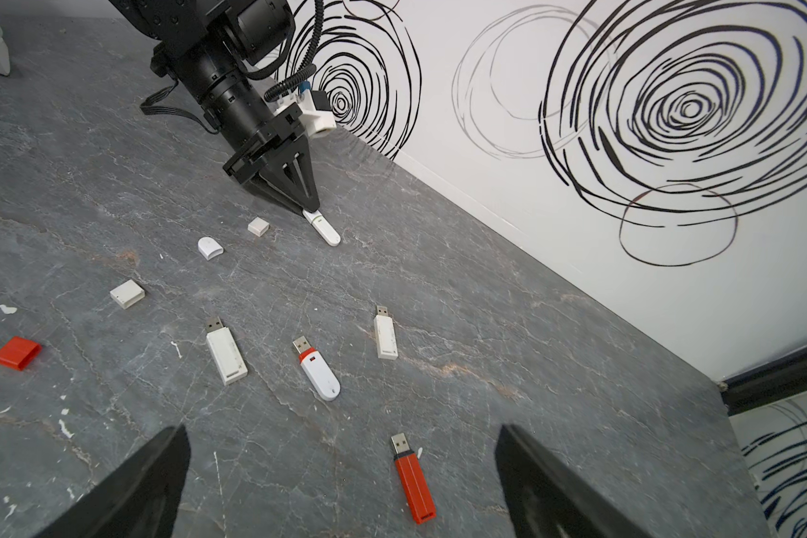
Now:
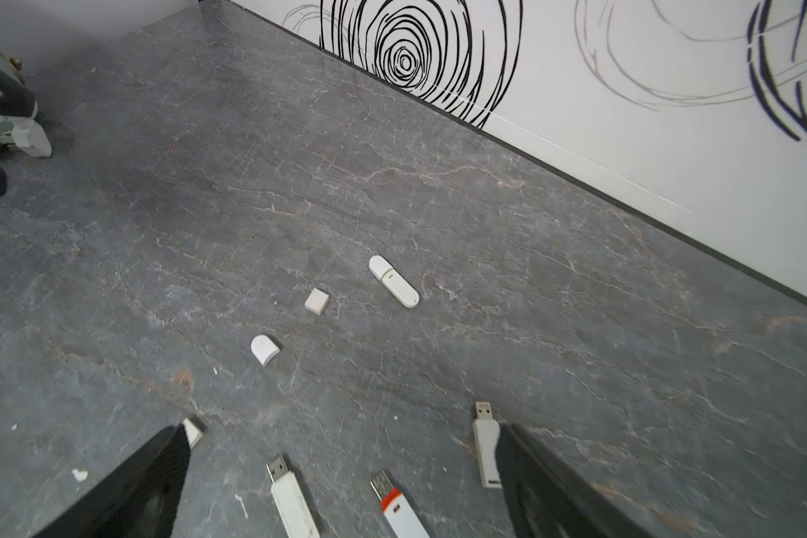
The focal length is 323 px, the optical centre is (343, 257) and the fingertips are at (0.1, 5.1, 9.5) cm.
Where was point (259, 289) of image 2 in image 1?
[208, 211]
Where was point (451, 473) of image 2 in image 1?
[356, 348]
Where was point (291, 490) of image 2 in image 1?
[225, 338]
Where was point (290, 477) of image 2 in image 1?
[225, 330]
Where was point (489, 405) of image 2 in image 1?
[387, 309]
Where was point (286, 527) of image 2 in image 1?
[218, 362]
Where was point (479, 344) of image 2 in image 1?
[381, 276]
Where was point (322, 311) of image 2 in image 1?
[261, 235]
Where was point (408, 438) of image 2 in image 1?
[324, 322]
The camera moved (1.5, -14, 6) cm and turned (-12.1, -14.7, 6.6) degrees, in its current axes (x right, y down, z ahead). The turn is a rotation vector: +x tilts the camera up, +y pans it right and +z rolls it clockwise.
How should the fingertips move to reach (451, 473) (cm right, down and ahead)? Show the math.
In image 1: (356, 348)
Lens distortion: small
With the camera's turn undone = (356, 348) rotated by (12.1, 14.7, -6.6) degrees = (447, 273)
Shift in y = 273 − 473 = -200 px
Pixels from centre = 273 − 257 = 16 px
Depth = (focal length × move down − pixels from centre × move ahead) ÷ shift = (323 × (-14) − 16 × 6) ÷ (-200) = (-4522 − 96) ÷ (-200) = -4618 ÷ (-200) = 23.1 cm
Right of the camera ≈ 7.8 cm
Down from the camera ≈ 14.5 cm
Offset = (right, down, depth) − fingertips = (7.8, 14.5, 23.1) − (0.1, 5.1, 9.5) = (7.7, 9.4, 13.6) cm
Between the fingers? no
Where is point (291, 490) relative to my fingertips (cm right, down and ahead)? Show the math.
In image 1: (225, 338)
Lens distortion: small
With the camera's turn undone = (225, 338) rotated by (12.1, 14.7, -6.6) degrees = (320, 273)
Shift in y = 273 − 490 = -217 px
Pixels from centre = 273 − 257 = 16 px
Depth = (focal length × move down − pixels from centre × move ahead) ÷ shift = (323 × (-14) − 16 × 6) ÷ (-217) = (-4522 − 96) ÷ (-217) = -4618 ÷ (-217) = 21.3 cm
Right of the camera ≈ -3.4 cm
Down from the camera ≈ 14.4 cm
Offset = (right, down, depth) − fingertips = (-3.4, 14.4, 21.3) − (0.1, 5.1, 9.5) = (-3.5, 9.3, 11.8) cm
Between the fingers? no
